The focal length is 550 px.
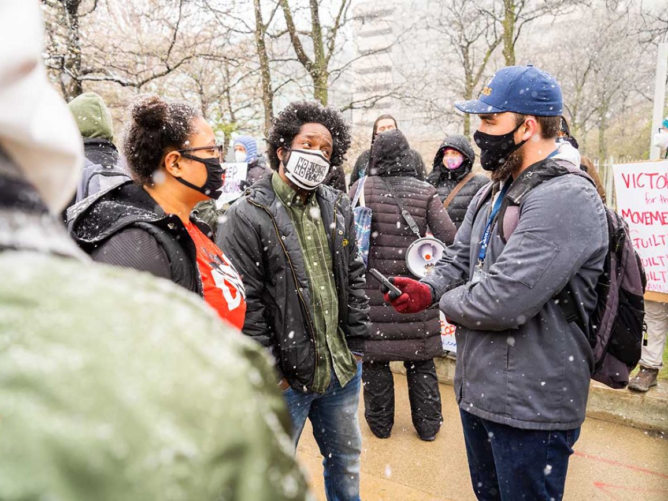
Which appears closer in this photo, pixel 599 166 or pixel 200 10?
pixel 200 10

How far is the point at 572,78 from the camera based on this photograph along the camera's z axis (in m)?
19.7

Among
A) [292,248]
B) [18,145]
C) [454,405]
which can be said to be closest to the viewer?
[18,145]

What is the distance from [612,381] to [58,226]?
2.29 metres

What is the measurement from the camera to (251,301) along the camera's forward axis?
2660 mm

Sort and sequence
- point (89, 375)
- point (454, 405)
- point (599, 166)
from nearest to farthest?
1. point (89, 375)
2. point (454, 405)
3. point (599, 166)

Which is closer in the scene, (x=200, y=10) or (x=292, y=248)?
(x=292, y=248)

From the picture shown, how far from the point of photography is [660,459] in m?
3.85

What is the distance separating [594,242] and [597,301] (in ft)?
0.91

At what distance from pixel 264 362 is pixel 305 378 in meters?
2.09

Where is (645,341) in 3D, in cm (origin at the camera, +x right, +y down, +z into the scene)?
(199, 58, 354)

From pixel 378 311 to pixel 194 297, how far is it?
3679 millimetres

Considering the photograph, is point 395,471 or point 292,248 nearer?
point 292,248

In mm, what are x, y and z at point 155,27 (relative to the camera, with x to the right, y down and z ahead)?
(-3861, -4813, 11843)

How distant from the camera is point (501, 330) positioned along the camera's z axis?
2.19 m

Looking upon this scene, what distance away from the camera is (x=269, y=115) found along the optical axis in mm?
10300

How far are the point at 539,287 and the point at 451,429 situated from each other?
2.71 metres

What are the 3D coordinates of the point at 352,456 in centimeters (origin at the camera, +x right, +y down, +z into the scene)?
(10, 109, 291)

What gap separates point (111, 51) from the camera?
986cm

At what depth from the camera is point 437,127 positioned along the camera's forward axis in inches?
796

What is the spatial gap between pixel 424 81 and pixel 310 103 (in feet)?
46.7

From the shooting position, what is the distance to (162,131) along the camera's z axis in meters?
2.30

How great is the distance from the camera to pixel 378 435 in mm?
4308
